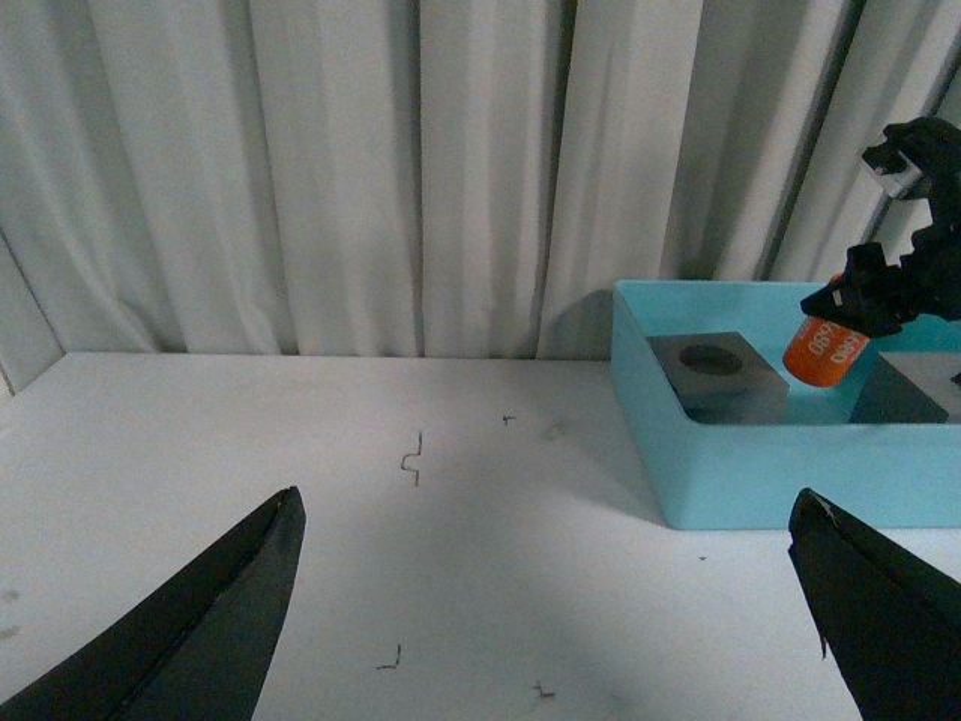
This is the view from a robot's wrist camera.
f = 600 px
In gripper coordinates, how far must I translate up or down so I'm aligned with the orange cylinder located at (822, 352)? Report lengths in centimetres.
Move 12.4 cm down.
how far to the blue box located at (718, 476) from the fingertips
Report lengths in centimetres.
approx 34.7 cm
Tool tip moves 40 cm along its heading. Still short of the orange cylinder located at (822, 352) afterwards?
no
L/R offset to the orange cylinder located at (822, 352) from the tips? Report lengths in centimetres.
Close to 22.5 cm to the right.
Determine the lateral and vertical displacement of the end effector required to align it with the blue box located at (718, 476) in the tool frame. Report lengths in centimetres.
You'd move 15.4 cm to the right and 19.8 cm down.
